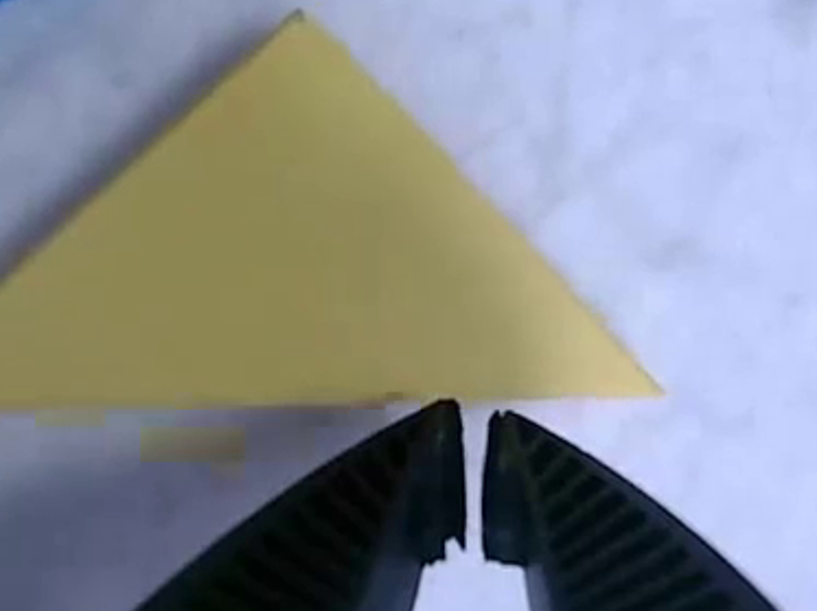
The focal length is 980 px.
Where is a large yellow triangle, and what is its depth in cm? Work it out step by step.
Position in the image: (294, 252)
Endpoints: (260, 50), (268, 404)
Apparent size = √((268 − 260)² + (404 − 50)²) = 354 px
Real size ≈ 4.5 cm
Depth = focal length × real size / apparent size = 980 × 4.5 / 354 = 12.5 cm
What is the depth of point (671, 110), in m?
0.146
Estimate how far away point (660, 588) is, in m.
0.097
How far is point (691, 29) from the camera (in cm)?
14.7
